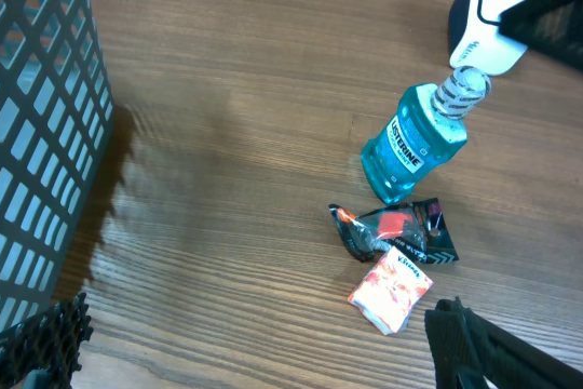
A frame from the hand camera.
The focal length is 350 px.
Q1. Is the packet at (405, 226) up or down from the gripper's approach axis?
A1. The gripper should go down.

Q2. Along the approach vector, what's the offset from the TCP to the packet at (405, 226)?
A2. About 25.8 cm, forward only.

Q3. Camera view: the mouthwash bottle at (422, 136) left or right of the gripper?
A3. Going by the photo, right.

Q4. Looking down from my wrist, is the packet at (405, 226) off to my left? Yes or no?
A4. no

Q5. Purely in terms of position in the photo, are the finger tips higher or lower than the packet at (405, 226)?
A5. In the photo, the finger tips appear lower than the packet at (405, 226).

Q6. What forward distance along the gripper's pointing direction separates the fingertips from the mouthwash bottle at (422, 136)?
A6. Around 23.7 cm forward.

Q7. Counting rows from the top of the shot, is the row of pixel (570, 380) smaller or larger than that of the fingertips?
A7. The row number is larger for pixel (570, 380).

